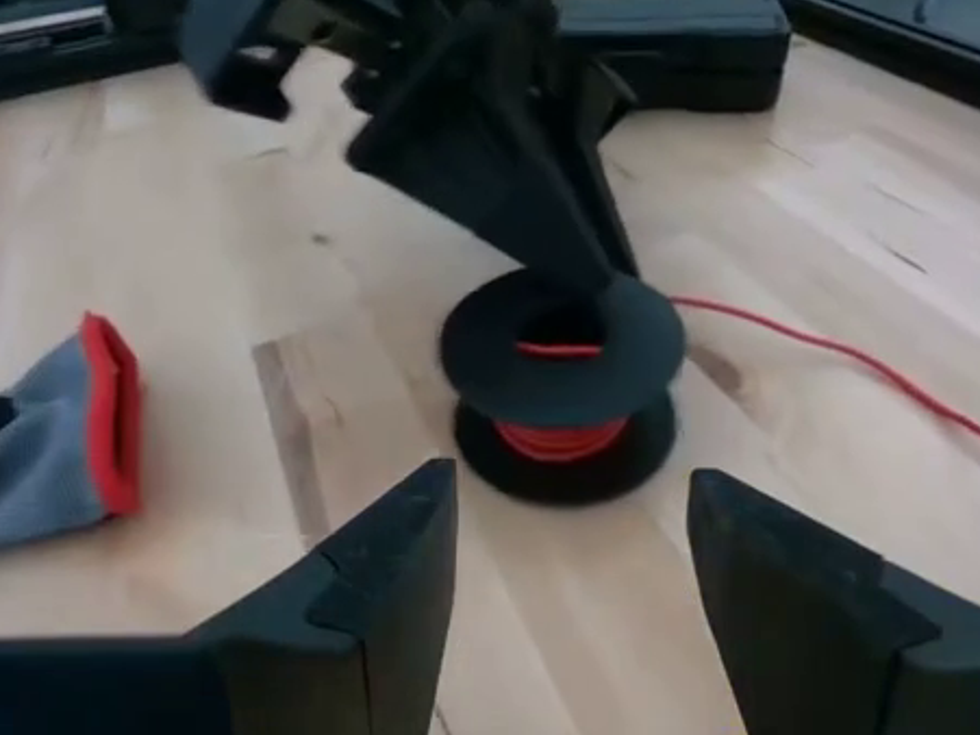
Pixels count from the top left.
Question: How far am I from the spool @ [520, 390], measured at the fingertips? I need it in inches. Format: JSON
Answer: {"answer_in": 2.8}

